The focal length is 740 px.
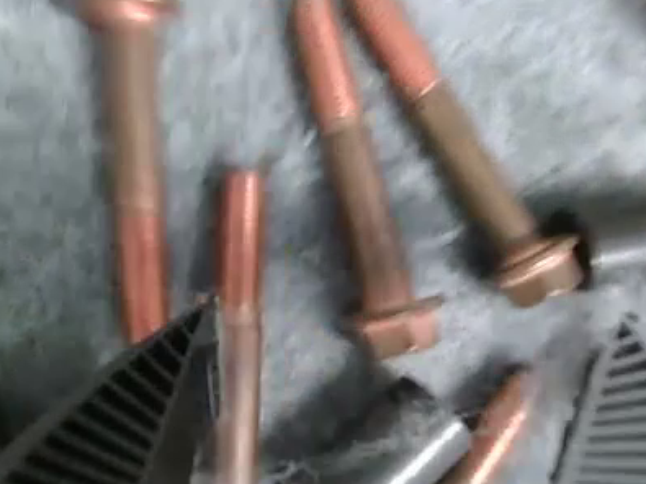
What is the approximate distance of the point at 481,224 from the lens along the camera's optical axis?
0.509ft

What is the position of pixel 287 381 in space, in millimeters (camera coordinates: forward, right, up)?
(145, -7, -27)

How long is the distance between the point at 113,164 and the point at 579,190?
9.9cm

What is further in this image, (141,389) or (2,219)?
(2,219)

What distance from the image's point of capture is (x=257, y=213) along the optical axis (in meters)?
0.14

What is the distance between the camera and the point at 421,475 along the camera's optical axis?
5.54 inches

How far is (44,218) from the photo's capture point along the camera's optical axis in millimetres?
138

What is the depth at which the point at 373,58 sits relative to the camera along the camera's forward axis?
157 millimetres

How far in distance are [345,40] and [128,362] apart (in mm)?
84

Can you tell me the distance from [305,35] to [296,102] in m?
0.01

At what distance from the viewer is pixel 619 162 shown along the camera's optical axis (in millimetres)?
168

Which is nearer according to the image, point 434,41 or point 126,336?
point 126,336

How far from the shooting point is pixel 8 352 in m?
0.13

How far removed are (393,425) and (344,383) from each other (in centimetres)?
1.3

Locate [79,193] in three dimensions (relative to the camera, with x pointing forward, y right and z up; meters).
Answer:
(0.140, -0.047, 0.009)

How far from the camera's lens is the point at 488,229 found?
0.506 feet

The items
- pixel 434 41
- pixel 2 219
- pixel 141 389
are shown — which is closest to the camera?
pixel 141 389

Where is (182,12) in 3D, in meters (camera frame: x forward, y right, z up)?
(0.149, -0.029, 0.047)

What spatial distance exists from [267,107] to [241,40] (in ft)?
0.05

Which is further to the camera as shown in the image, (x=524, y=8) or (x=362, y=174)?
(x=524, y=8)

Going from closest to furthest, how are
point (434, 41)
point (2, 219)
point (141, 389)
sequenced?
1. point (141, 389)
2. point (2, 219)
3. point (434, 41)

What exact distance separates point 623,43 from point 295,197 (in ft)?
0.28

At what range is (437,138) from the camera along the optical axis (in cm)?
15.3
